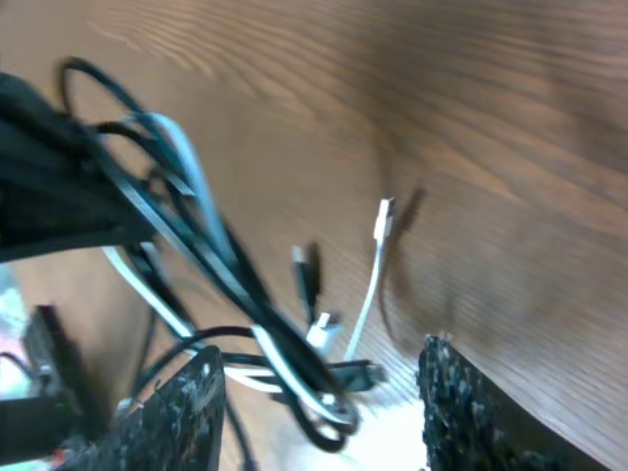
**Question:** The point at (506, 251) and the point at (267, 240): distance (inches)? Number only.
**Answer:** 7.4

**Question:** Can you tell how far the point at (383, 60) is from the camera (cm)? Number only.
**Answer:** 31.8

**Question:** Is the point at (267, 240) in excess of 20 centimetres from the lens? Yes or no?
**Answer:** Yes

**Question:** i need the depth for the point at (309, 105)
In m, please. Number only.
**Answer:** 0.357

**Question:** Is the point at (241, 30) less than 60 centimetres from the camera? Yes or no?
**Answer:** Yes

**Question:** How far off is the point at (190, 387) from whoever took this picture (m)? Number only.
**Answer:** 0.076

